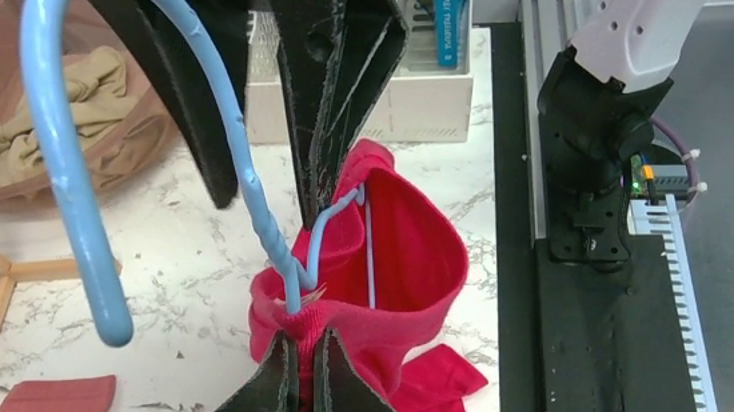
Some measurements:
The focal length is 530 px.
Input: In a straight line, how far is the t-shirt at 414,262 from the fingertips?
Output: 0.122 meters
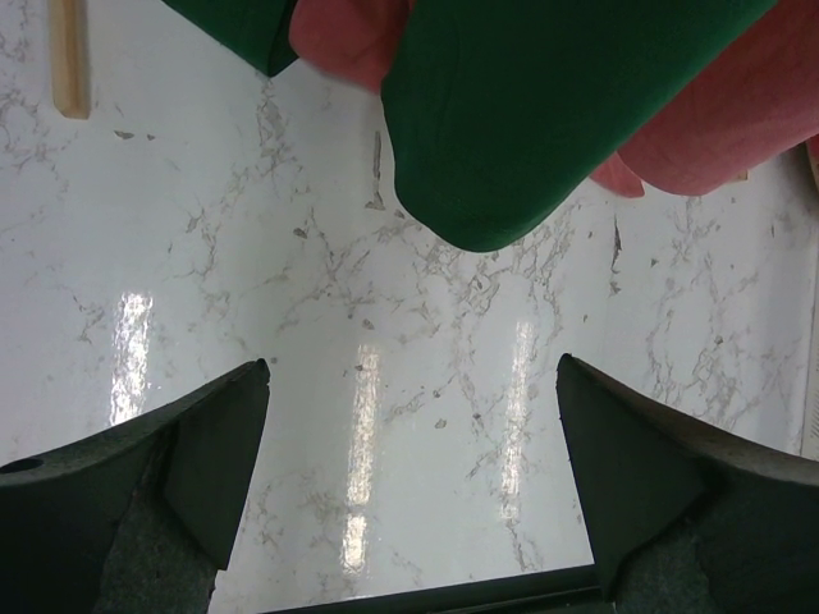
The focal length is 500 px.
Input: In a straight line, how far is the dark green shirt at 552,115 from the fingertips?
Output: 0.092 meters
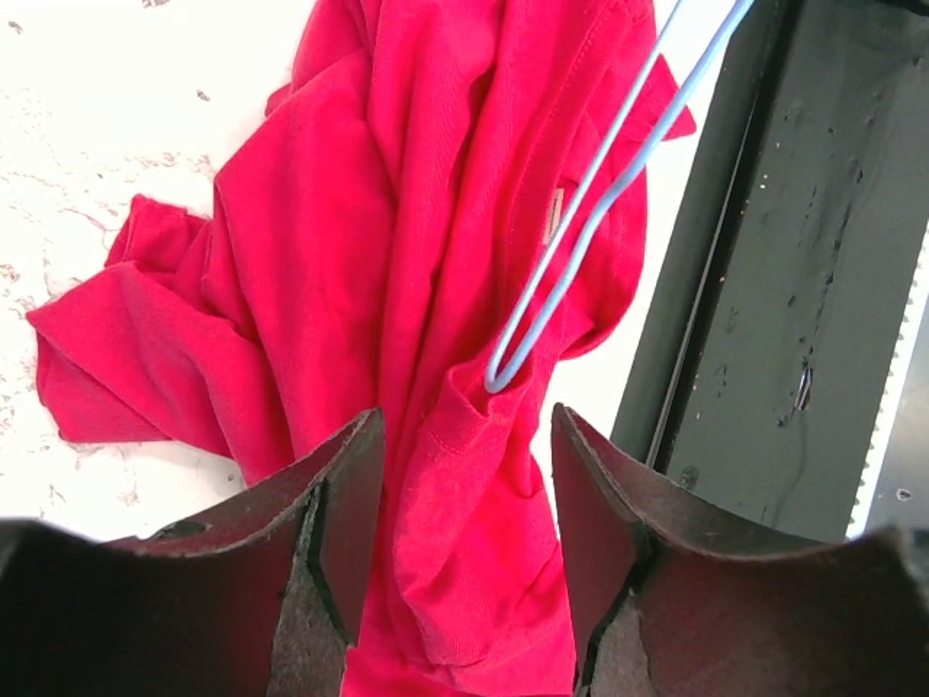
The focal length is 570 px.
Input: In a straight line, how far is the shirt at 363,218 from the fingertips?
Output: 0.111 meters
